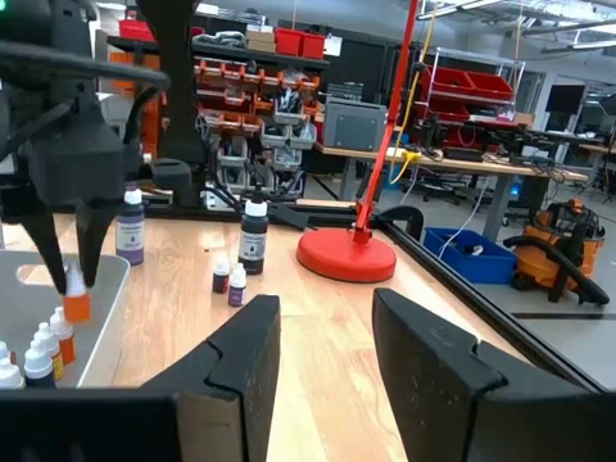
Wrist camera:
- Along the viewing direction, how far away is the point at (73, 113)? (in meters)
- 0.253 meters.
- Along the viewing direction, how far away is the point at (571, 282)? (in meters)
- 2.785 meters.
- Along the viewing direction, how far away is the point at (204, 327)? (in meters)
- 0.409 meters.
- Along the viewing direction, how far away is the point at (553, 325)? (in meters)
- 2.383 meters.
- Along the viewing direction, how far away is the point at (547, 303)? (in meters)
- 2.658 meters.
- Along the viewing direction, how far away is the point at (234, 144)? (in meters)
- 2.374 meters.
